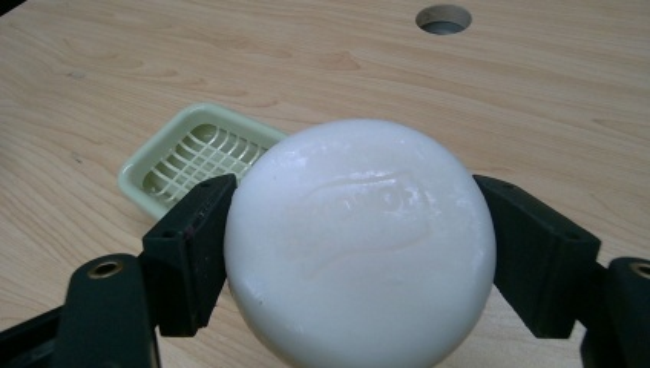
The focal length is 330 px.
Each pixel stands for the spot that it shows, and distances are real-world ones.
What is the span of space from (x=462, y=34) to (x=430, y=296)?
0.945ft

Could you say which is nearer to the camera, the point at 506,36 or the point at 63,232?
the point at 63,232

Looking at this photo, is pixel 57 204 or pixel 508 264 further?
pixel 57 204

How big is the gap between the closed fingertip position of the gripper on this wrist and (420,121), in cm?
15.2

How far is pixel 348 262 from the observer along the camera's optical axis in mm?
70

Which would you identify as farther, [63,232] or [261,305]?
[63,232]

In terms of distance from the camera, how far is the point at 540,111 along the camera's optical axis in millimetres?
232

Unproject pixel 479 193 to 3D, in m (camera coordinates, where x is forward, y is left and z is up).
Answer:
(0.078, -0.036, -0.002)

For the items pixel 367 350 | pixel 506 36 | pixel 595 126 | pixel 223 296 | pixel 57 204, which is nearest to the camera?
pixel 367 350

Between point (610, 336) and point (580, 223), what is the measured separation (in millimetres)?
154

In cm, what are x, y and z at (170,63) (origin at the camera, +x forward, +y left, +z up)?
(32.8, 15.2, 11.9)

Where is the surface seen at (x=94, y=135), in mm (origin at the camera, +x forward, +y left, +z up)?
(285, 198, 41)

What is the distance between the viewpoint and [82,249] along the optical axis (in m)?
0.22

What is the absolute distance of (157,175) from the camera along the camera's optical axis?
224 mm

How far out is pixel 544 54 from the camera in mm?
263

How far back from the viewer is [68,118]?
30.4cm

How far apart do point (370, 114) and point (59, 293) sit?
9.37 inches

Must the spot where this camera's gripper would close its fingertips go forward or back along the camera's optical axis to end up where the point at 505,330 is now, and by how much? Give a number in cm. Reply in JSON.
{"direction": "forward", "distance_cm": 4.9}

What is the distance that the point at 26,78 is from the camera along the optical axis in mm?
352

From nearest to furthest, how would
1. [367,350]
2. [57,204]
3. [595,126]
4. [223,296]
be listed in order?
[367,350]
[223,296]
[595,126]
[57,204]

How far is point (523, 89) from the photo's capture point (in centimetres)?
24.6

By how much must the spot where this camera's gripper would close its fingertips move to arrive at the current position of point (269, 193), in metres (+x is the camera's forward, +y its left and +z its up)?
(-0.035, 0.022, 0.004)

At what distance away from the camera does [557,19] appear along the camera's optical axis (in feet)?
0.93

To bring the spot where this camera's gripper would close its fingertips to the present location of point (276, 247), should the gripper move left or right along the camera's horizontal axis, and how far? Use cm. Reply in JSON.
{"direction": "left", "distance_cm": 1.9}

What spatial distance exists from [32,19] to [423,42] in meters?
0.49

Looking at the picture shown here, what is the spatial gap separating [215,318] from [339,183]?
0.479 ft

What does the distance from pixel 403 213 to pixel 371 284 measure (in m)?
0.02
